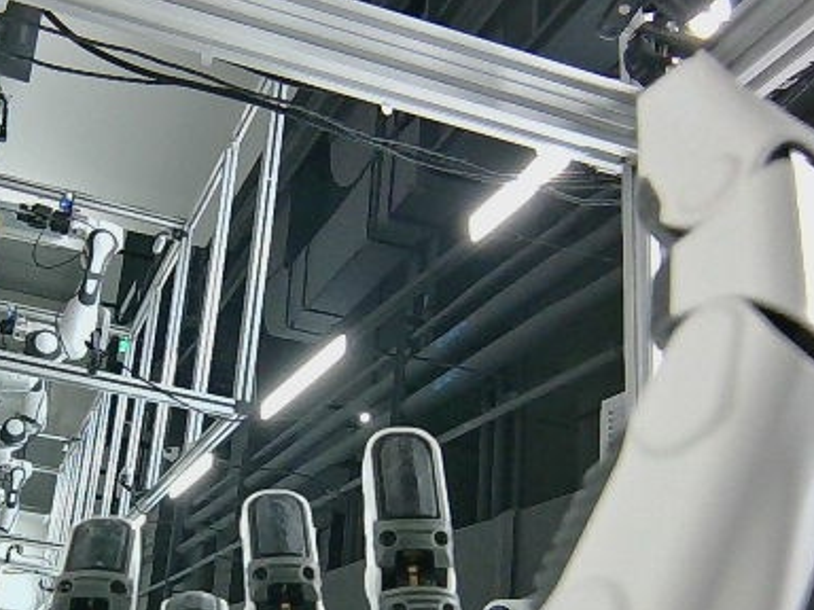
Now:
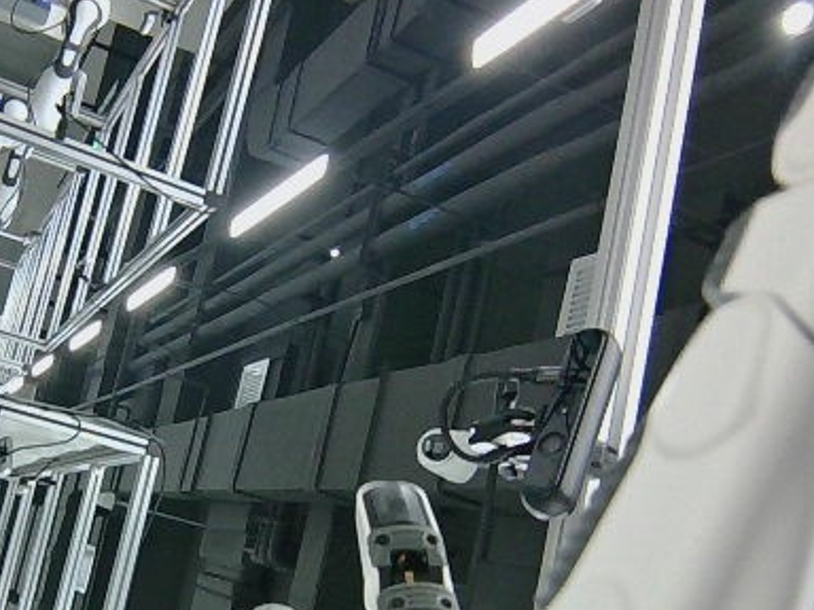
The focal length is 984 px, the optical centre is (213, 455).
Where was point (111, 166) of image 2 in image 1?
[139, 389]
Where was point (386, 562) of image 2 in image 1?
on the gripper
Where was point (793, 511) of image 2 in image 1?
moved
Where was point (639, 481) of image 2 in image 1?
on the gripper
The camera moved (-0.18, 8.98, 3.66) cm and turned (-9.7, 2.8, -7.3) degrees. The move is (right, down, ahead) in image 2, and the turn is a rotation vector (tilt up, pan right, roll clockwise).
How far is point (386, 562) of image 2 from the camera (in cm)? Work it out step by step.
In image 1: it moves with the camera, so can't triangulate
Depth ≈ 25.1 cm
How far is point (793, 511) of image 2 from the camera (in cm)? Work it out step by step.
In image 1: it moved, so can't triangulate
Depth ≈ 9.8 cm
